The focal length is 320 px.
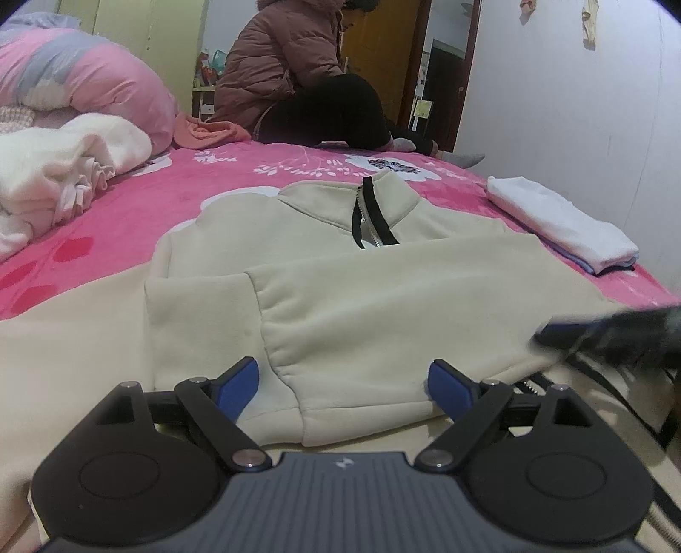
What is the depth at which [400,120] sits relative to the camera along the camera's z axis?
249.2cm

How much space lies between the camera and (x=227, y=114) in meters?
0.75

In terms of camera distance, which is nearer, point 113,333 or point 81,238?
point 113,333

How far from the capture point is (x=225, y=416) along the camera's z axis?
0.247 ft

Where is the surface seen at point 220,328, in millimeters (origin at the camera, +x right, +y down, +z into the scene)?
(-63, 19, 155)

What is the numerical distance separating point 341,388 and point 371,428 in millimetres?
23

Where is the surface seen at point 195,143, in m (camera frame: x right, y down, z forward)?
(-0.345, -0.347, 0.631)

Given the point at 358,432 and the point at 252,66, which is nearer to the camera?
the point at 358,432

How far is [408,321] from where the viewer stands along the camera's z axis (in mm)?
185

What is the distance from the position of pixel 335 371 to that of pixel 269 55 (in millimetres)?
893

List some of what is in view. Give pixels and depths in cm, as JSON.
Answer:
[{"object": "seated person", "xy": [298, 72], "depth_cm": 70.2}, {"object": "pink bed", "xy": [179, 199], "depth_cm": 34.6}]

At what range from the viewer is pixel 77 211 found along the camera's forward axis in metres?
0.28

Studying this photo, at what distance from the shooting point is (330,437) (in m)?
0.12

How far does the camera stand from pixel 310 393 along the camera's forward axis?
136 millimetres

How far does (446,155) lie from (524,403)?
4.058 feet

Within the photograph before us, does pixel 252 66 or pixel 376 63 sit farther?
pixel 376 63

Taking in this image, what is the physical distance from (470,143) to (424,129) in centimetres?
129.3

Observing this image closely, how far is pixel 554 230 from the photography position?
1.382 feet
